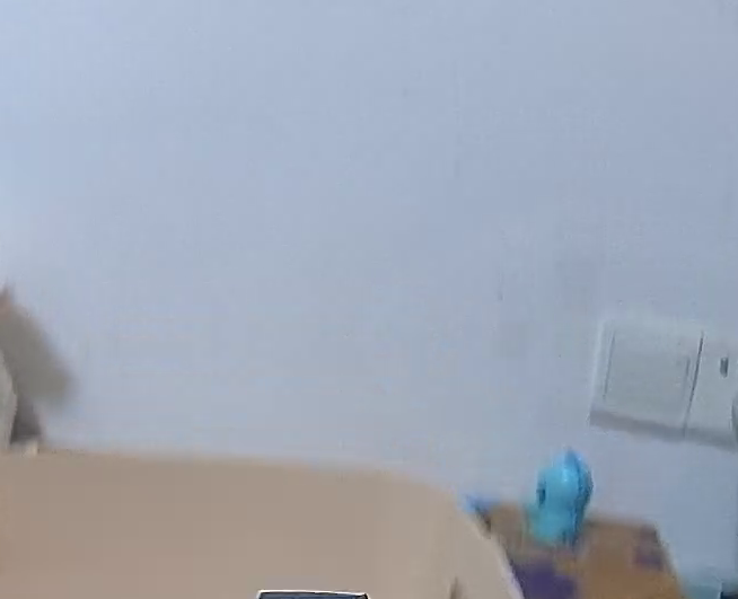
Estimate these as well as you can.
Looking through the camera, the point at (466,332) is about 28 in away.
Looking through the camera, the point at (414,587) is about 16 in away.
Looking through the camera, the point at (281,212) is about 28 in away.
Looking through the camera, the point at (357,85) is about 27 in away.
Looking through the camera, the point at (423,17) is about 27 in away.
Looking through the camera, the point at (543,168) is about 27 in away.
